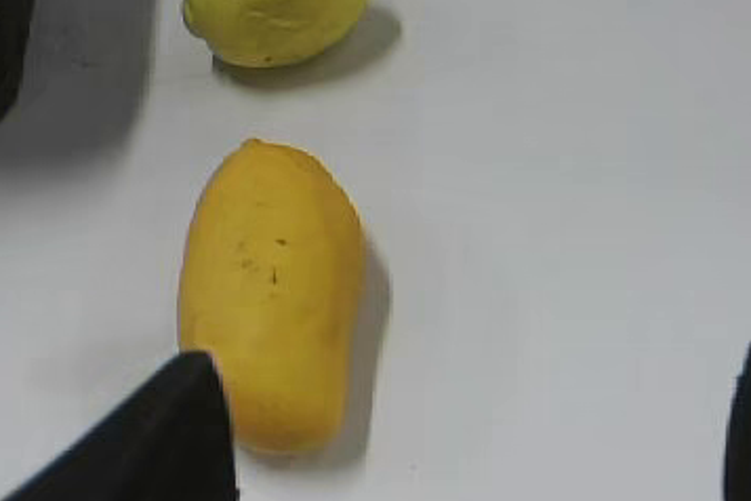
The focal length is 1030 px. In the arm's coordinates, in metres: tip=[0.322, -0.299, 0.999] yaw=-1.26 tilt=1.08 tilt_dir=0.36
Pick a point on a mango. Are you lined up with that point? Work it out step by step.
Mango: pixel (270, 289)
Where the gripper would land if lowered straight down: below the picture
Error right in the picture ≈ -0.082 m
Error up in the picture ≈ 0.134 m
Picture right, in the arm's axes = (cos(yaw), sin(yaw)) = (cos(-1.26), sin(-1.26)) = (0.306, -0.952)
Picture up, in the arm's axes = (-sin(yaw), cos(yaw)) = (0.952, 0.306)
Move = error right × picture right + error up × picture up = -0.082 × (0.306, -0.952) + 0.134 × (0.952, 0.306) = (0.102, 0.119) m
Target = tip + move = (0.322, -0.299) + (0.102, 0.119) = (0.424, -0.180) m
Distance to move = √(0.102² + 0.119²) = 0.157 m
Lined up (within 0.02 m)? 0.157 ≥ 0.02, so no
